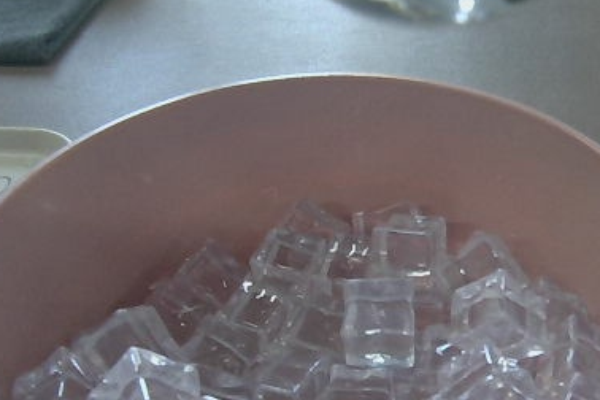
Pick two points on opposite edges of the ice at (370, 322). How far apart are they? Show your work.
True size ≈ 2.3 cm
Endpoints: (343, 322), (413, 322)
Size in the image = 413 - 343 = 70 px
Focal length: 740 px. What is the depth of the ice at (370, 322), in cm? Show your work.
Distance from the camera = focal length · true size / size in the image = 740 · 2.3 / 70 = 24.3 cm
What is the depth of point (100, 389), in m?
0.20
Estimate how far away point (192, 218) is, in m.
0.27
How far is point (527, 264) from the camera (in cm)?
27.0
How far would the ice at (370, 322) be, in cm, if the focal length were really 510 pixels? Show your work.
Distance from the camera = focal length · true size / size in the image = 510 · 2.3 / 70 = 16.8 cm
